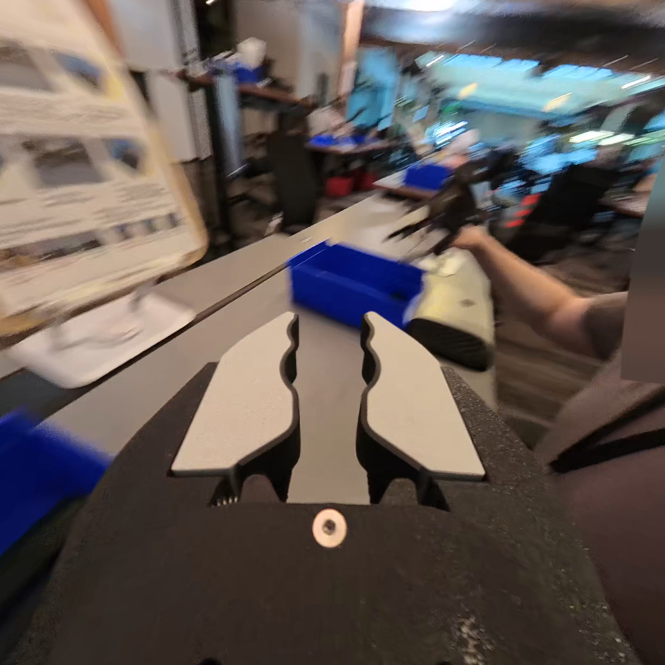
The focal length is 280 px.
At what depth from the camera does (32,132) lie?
0.315 meters

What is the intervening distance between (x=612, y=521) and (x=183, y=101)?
21.213 feet

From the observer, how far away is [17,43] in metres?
0.310

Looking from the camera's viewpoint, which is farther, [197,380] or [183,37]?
[183,37]

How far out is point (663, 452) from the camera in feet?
0.885

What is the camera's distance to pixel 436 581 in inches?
1.71

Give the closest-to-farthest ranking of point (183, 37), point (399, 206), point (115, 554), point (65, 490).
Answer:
point (115, 554) → point (65, 490) → point (399, 206) → point (183, 37)

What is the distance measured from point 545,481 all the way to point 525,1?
655.0cm

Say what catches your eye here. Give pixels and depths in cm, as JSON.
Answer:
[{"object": "poster board", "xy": [72, 144], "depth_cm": 34.6}, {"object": "black textured mat", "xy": [450, 345], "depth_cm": 60.2}, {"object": "white tray", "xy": [100, 334], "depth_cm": 48.1}]

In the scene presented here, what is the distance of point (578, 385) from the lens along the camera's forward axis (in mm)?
1717

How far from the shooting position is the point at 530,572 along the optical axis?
45mm

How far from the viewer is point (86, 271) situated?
36.3cm

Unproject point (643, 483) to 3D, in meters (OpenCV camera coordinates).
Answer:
(0.297, 0.144, 0.267)

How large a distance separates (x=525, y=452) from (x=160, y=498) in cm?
8.2

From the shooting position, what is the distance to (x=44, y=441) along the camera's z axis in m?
0.264

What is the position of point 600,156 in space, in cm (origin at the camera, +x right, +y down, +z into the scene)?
(443.3, -291.4, 461.7)

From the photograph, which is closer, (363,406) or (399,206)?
(363,406)

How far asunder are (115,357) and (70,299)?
14.5cm
